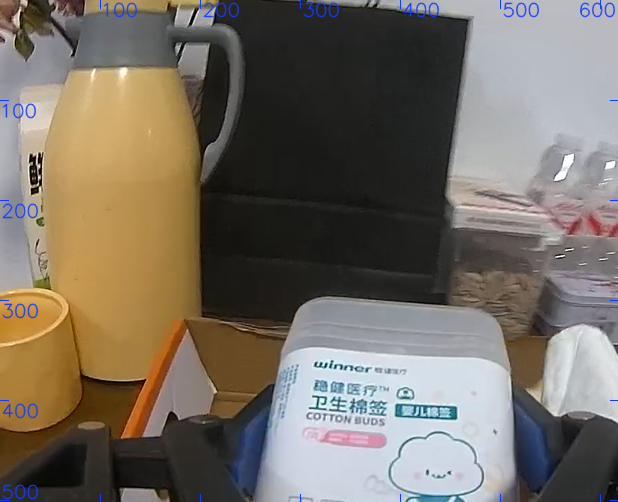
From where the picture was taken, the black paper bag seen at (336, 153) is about 49.8 centimeters away.
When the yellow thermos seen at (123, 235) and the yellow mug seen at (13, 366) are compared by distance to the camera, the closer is the yellow mug.
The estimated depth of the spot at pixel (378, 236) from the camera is 51.4 centimeters.
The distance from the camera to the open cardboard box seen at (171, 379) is 32.2 centimeters.
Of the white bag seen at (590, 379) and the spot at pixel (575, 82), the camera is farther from the spot at pixel (575, 82).
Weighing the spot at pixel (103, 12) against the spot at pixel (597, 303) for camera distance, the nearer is the spot at pixel (103, 12).
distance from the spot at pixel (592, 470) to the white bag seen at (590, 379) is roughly 13.4 centimeters
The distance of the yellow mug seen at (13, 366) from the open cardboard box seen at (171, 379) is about 12.1 centimeters.
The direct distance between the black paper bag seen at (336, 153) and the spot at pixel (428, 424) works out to 41.3 centimeters.
